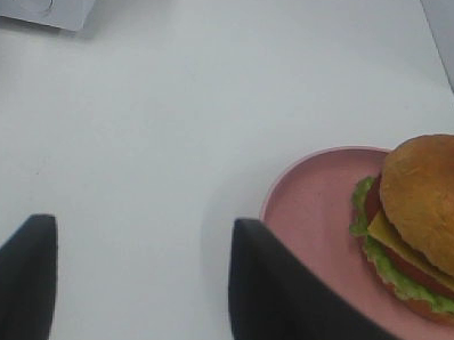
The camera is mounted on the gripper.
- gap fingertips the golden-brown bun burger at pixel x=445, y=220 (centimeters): 30
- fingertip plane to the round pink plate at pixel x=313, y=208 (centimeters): 27
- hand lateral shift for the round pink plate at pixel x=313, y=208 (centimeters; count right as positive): 13
